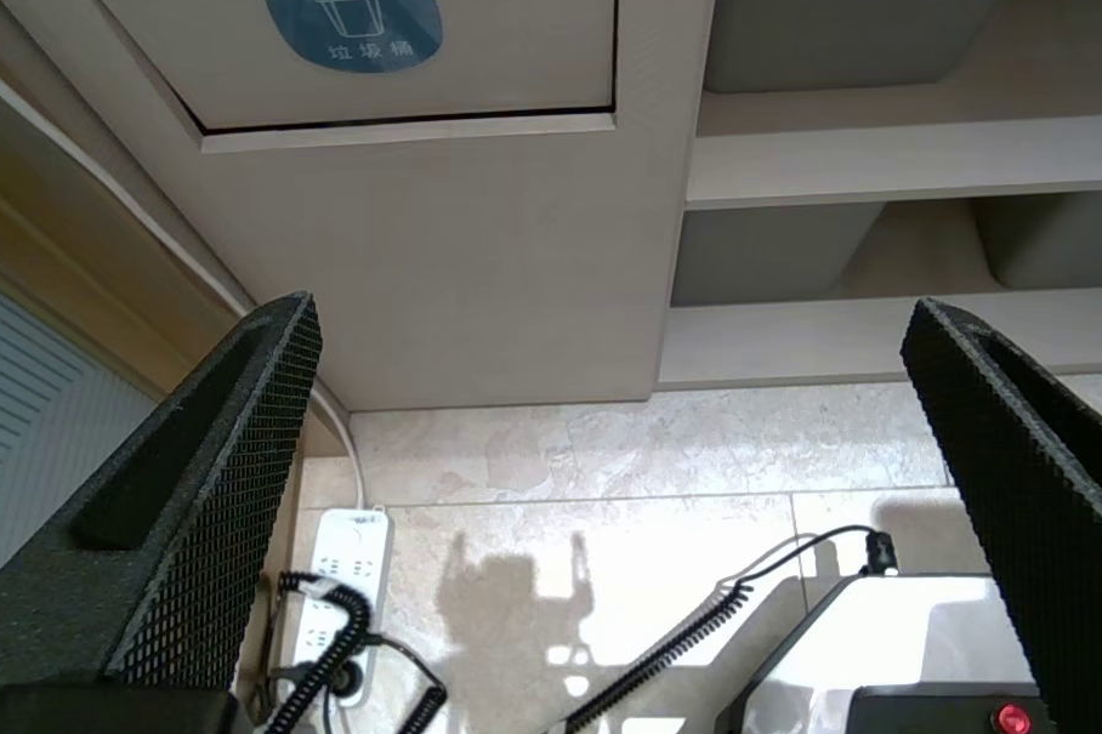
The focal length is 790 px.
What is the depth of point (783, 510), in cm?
98.4
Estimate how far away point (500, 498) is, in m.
1.017
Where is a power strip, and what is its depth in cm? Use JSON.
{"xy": [350, 556], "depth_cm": 96.6}
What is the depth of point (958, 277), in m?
1.054
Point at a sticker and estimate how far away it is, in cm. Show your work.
Pixel: (350, 4)
Edge pixels: (271, 13), (438, 13)
Size in the image = 438 − 271 = 167 px
Real size ≈ 9.6 cm
Distance from the camera = focal length × real size ÷ size in the image = 790 × 9.6 ÷ 167 = 45.4 cm
